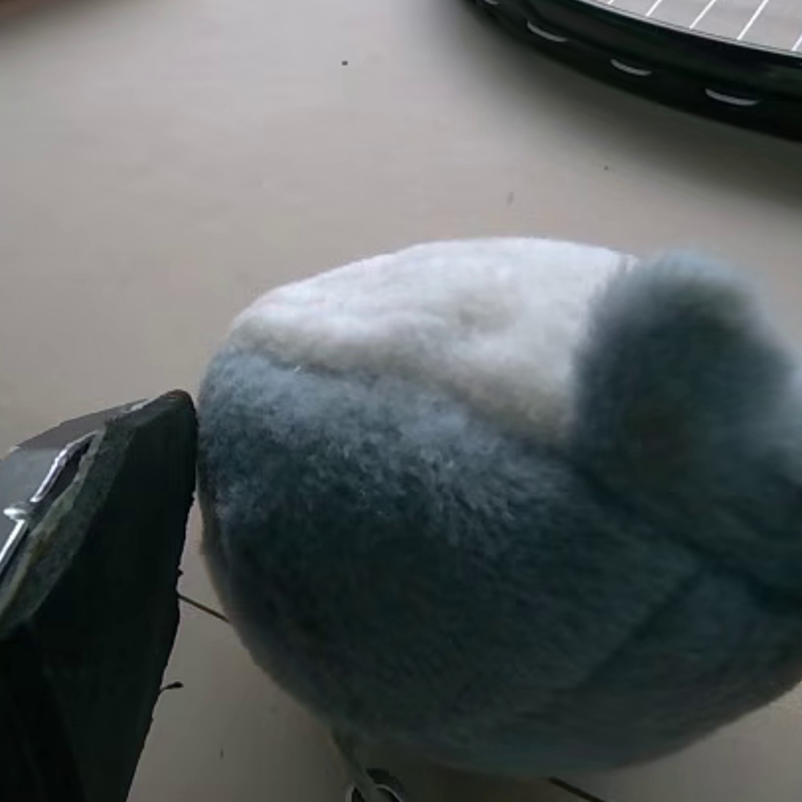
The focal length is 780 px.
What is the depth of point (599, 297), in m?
0.07
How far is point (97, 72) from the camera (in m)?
0.26
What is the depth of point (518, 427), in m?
0.07
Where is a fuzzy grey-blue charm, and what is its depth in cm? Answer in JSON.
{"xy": [526, 514], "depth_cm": 6.8}
